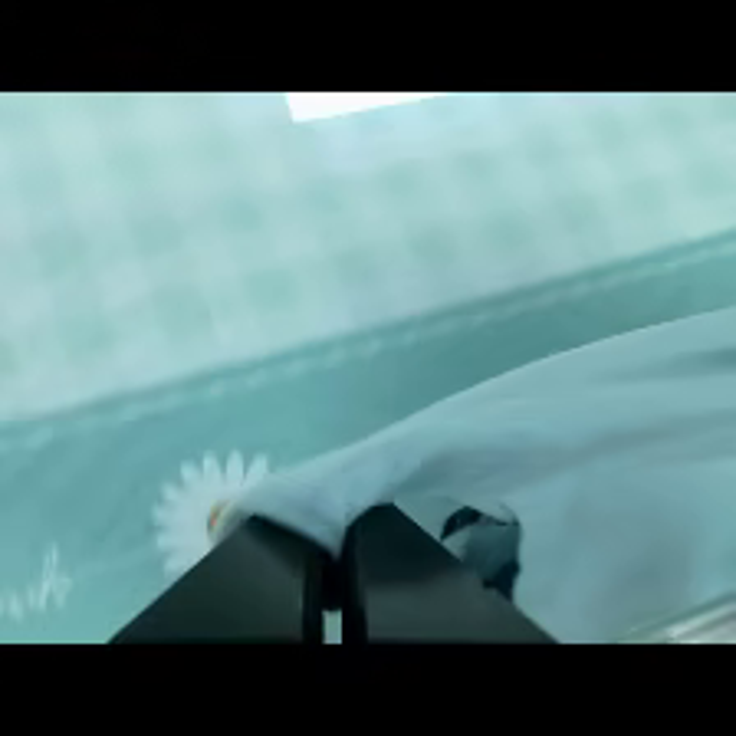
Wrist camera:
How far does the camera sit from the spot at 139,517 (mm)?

Approximately 587 mm.

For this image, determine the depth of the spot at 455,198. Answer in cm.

Close to 73 cm.

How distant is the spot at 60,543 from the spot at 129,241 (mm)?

That's roughly 252 mm.

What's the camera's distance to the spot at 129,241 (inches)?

26 in from the camera.

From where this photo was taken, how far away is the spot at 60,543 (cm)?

57 cm, roughly.

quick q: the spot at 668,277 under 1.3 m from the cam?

Yes.

